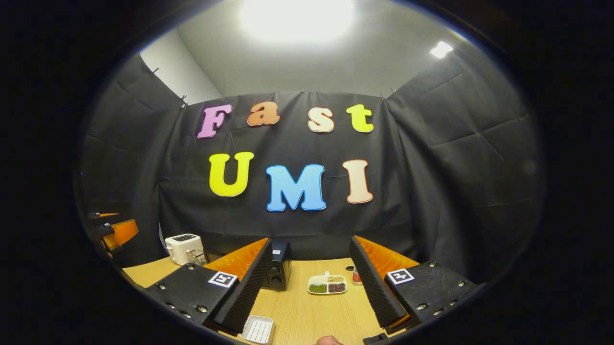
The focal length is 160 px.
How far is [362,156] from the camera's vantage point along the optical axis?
0.858 m

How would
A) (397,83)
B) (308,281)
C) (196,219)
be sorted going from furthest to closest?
(397,83) > (196,219) > (308,281)

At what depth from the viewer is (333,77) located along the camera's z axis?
174.8 cm

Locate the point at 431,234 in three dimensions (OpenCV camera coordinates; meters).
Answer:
(0.665, 0.357, 0.568)

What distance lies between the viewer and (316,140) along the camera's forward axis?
875 millimetres

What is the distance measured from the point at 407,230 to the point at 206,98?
298.2 cm

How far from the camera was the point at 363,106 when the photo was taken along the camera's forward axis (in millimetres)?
959

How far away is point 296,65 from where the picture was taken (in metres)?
1.571

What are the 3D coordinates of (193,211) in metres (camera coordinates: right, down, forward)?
(-0.759, 0.269, 0.779)

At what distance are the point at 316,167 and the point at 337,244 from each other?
1.611 feet

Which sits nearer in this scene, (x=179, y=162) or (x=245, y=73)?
(x=179, y=162)

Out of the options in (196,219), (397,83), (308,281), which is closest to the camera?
(308,281)

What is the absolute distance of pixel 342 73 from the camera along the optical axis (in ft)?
5.367

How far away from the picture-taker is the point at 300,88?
80.38 inches

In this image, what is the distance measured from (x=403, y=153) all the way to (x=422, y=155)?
14.8 cm

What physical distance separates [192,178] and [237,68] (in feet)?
6.479

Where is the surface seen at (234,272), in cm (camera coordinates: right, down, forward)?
(-5.1, 7.6, 7.7)

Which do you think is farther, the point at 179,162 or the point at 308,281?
the point at 179,162

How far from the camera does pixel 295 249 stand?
0.740 m

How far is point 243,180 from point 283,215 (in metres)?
0.315

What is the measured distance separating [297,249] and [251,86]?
2.571 m

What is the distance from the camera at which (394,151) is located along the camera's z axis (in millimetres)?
865

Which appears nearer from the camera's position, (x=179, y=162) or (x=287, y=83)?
(x=179, y=162)
